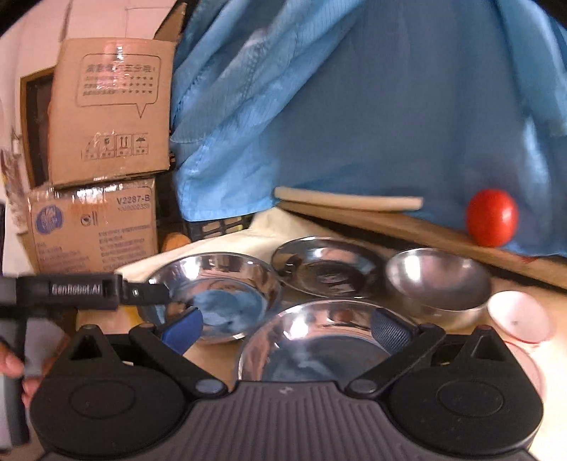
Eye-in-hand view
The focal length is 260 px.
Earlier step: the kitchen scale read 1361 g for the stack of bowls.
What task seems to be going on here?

Handling or sorting metal bowls

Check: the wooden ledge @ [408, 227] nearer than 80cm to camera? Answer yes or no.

yes

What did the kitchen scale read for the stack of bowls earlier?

1361 g

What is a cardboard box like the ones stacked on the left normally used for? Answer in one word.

Storage

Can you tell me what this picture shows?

A dark gripper reaches toward several shiny metal bowls on a table, with stacked cardboard boxes on the left, a blue cloth behind, and a round red object on the right.

